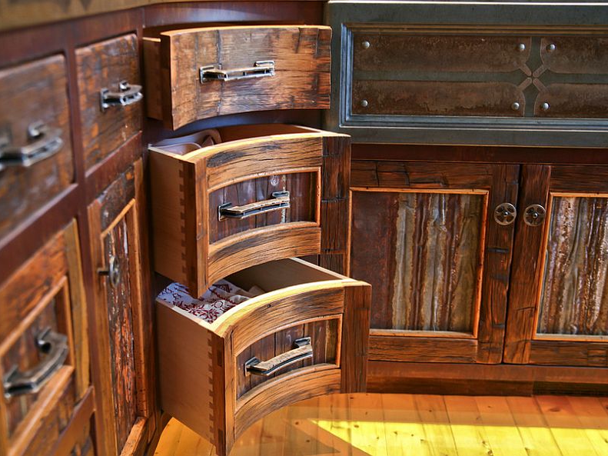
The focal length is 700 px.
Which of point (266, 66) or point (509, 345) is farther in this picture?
point (509, 345)

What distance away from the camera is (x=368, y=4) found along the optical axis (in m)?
1.43

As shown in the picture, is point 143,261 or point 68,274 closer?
point 68,274

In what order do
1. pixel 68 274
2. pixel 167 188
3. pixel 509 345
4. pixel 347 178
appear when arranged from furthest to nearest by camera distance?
1. pixel 509 345
2. pixel 347 178
3. pixel 167 188
4. pixel 68 274

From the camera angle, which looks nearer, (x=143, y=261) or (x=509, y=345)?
(x=143, y=261)

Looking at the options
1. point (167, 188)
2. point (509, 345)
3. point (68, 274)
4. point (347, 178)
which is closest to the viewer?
point (68, 274)

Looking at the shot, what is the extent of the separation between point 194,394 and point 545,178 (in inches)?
34.7

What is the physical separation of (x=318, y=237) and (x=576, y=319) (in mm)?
684

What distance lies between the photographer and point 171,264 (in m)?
1.20

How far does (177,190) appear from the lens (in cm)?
114

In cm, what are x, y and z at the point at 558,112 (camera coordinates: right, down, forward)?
(55, -25, 151)

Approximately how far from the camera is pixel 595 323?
1.64m

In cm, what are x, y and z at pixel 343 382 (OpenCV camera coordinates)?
(8, 31, 139)

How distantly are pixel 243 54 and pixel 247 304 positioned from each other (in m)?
0.45

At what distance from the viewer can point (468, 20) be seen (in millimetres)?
1435

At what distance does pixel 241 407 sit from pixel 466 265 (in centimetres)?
66

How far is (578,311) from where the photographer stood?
163cm

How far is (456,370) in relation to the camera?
5.47 ft

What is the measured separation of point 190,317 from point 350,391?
1.26 ft

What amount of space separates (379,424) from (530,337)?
41 centimetres

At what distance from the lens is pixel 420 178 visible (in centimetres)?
155

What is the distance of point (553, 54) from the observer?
1465mm

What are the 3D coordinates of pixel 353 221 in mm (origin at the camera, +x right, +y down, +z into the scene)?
(112, -16, 1590)
